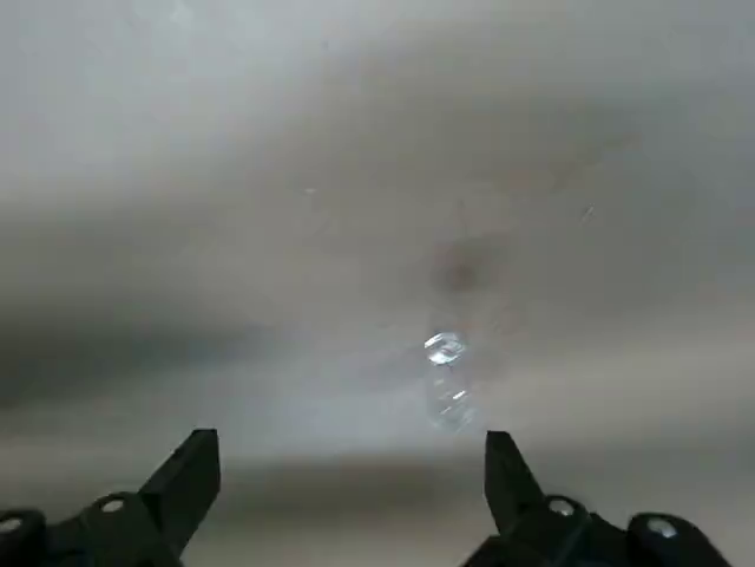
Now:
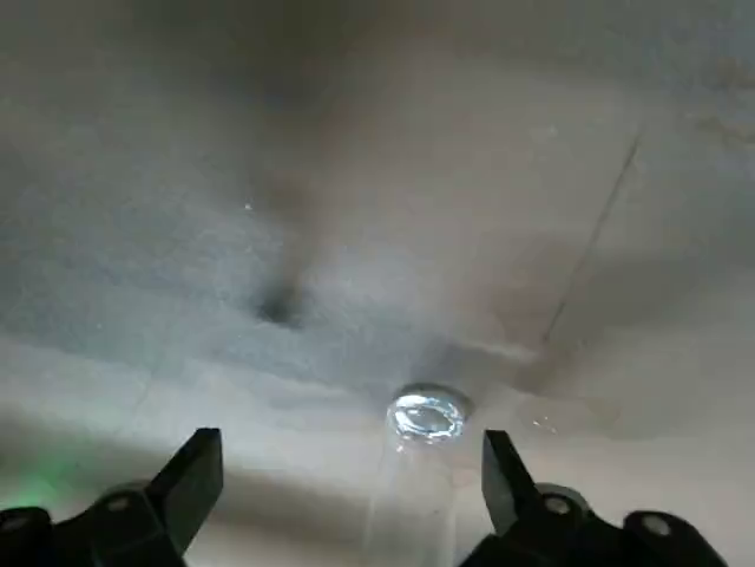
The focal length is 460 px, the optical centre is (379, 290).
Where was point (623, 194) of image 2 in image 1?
[468, 215]
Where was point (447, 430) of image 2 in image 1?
[461, 350]
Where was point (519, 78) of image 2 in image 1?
[419, 194]
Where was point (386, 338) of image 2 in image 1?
[414, 307]
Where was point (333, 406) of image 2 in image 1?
[404, 361]
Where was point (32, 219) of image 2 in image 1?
[260, 306]
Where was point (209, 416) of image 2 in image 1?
[344, 399]
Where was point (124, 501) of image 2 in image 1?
on the gripper
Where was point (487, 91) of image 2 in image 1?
[412, 201]
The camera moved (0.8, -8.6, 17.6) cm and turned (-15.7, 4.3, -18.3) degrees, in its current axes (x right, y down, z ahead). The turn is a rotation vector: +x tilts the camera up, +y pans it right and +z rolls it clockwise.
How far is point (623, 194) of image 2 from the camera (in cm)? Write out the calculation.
Same point in image 1: (468, 215)
Lens distortion: small
With the camera's turn undone = (468, 215) rotated by (15.7, -4.3, 18.3) degrees = (480, 110)
Parallax in x = 480 - 623 = -143 px
Pixels from centre = 480 - 379 = 101 px
Depth = (focal length * move right - pixels from centre * move ahead) / parallax = (460 * 0.8 - 101 * 17.6) / (-143) = (368 - 1777.6) / (-143) = -1409.6 / (-143) = 9.9 cm
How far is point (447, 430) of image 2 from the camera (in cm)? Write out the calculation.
Same point in image 1: (461, 350)
Lens distortion: small
With the camera's turn undone = (461, 350) rotated by (15.7, -4.3, 18.3) degrees = (423, 242)
Parallax in y = 242 - 430 = -188 px
Pixels from centre = 242 - 290 = -48 px
Depth = (focal length * move down - pixels from centre * move ahead) / parallax = (460 * (-8.6) - (-48) * 17.6) / (-188) = (-3956 - (-844.8)) / (-188) = -3111.2 / (-188) = 16.5 cm
